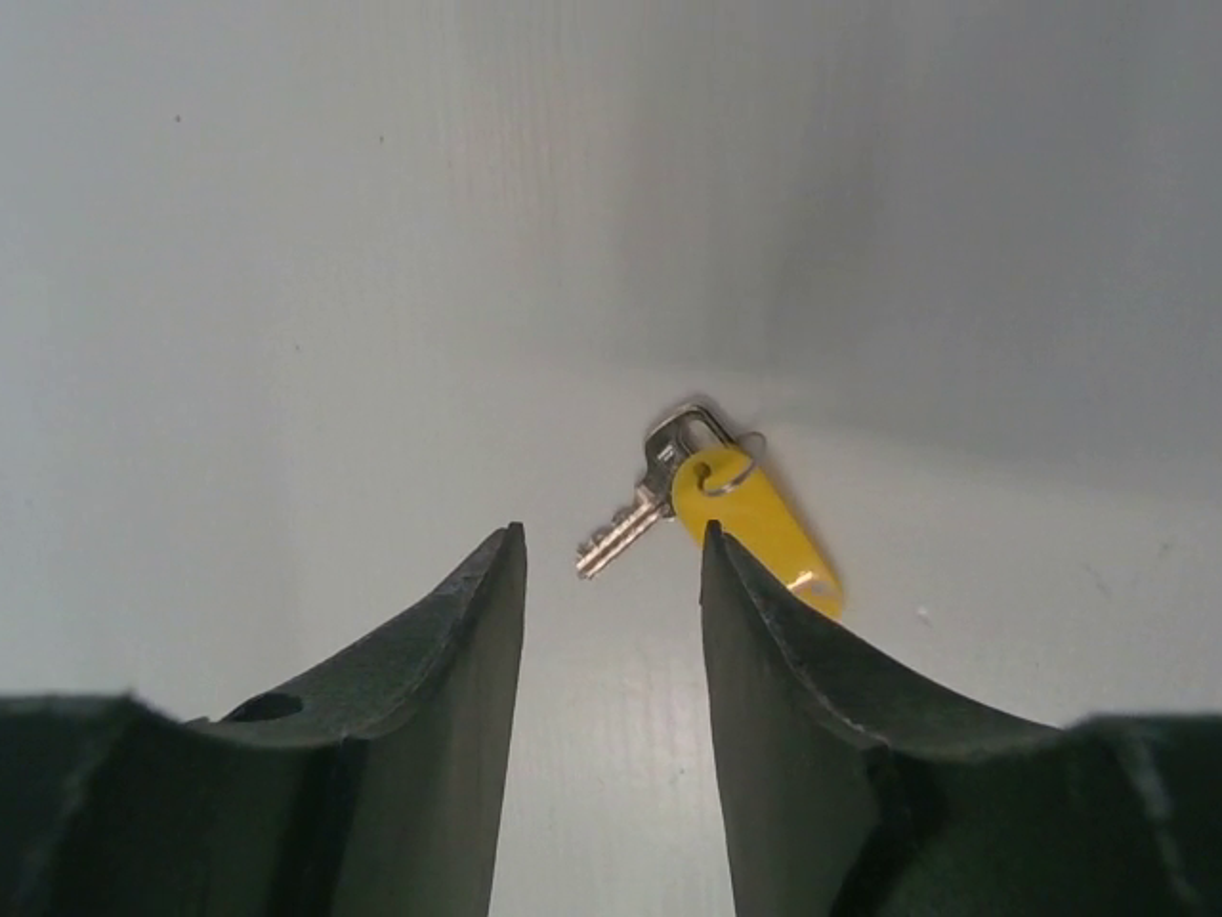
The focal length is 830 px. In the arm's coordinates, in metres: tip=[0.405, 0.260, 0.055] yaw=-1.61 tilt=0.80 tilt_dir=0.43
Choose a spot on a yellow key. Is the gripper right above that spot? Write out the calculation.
Yellow key: pixel (722, 486)
Going straight down, the gripper lands at: (683, 504)
Error right in the picture ≈ 0.010 m
Error up in the picture ≈ 0.005 m
Picture right, in the arm's axes = (cos(yaw), sin(yaw)) = (cos(-1.61), sin(-1.61)) = (-0.039, -0.999)
Picture up, in the arm's axes = (-sin(yaw), cos(yaw)) = (0.999, -0.039)
Move = error right * picture right + error up * picture up = 0.010 * (-0.039, -0.999) + 0.005 * (0.999, -0.039) = (0.005, -0.010) m
New position = tip + move = (0.405, 0.260) + (0.005, -0.010) = (0.410, 0.250) m
Distance to move = sqrt(0.005^2 + (-0.010)^2) = 0.011 m
Lined up (within 0.02 m)? 0.011 < 0.02, so yes
